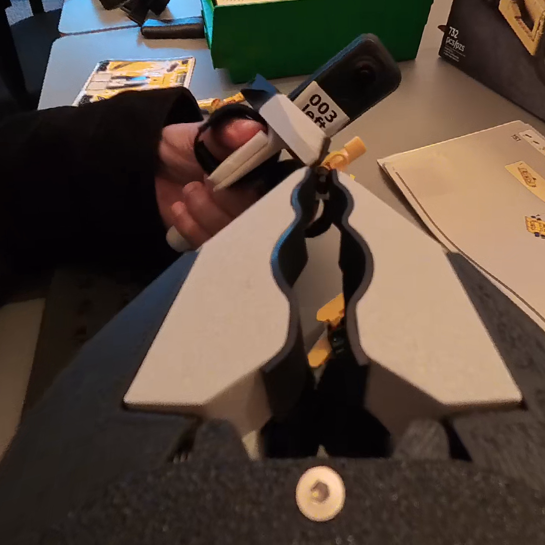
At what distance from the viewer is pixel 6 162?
33.2 cm

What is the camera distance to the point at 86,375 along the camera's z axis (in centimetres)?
7.7

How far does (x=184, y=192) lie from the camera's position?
26.1 centimetres

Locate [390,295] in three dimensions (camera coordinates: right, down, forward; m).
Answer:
(0.025, 0.004, 0.083)

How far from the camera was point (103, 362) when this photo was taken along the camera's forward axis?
78mm

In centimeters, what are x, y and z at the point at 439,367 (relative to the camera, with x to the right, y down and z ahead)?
(2.9, 1.6, 6.9)

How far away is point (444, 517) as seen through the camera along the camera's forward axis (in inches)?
1.96

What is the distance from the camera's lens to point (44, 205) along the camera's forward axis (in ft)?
1.098

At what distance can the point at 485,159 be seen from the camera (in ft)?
1.246

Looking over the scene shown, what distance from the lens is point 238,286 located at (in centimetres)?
8.9

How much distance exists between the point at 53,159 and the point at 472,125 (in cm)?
41.7

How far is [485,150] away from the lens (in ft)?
1.272

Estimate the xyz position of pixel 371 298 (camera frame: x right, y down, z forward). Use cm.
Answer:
(2.1, 0.5, 8.2)
